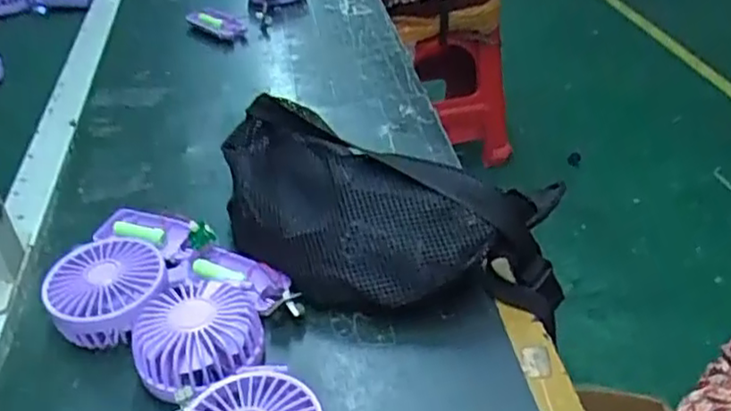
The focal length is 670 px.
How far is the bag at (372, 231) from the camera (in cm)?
52.7
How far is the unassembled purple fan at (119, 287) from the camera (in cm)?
53.2
